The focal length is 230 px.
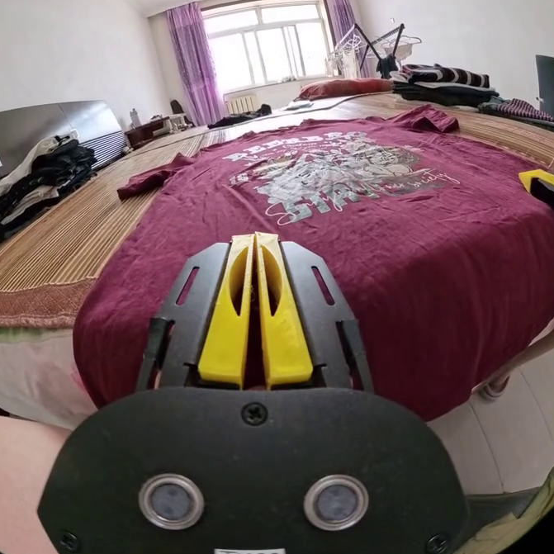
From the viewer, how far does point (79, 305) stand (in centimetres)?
18.7

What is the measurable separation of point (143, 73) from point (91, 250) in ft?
13.339

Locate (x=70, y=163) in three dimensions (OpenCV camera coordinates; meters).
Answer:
(-0.905, -0.463, 0.672)

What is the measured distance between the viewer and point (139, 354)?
0.508ft

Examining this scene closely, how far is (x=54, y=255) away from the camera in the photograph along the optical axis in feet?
0.942

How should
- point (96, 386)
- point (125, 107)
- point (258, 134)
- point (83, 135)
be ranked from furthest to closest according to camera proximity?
1. point (125, 107)
2. point (83, 135)
3. point (258, 134)
4. point (96, 386)

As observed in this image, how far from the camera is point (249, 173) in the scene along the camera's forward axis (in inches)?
15.74

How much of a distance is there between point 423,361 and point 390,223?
0.131m

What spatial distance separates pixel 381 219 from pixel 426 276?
81mm

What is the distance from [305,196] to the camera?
0.962 ft

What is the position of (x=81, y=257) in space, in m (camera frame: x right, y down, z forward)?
(-0.289, -0.018, 0.268)

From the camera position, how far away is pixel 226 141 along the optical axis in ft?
2.315

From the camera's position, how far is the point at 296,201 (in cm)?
28.9

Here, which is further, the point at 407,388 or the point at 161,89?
the point at 161,89

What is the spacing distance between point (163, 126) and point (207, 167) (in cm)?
243.6

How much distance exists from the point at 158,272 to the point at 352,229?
19.8 cm

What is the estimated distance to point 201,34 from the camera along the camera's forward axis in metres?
2.464

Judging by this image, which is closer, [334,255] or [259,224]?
[334,255]

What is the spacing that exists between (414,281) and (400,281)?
0.012m

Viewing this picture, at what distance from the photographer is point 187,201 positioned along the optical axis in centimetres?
34.9

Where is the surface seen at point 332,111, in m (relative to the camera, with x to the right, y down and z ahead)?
(0.287, -0.769, 0.912)

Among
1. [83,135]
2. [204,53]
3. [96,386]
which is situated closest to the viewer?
[96,386]

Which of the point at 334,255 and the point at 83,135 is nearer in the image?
the point at 334,255
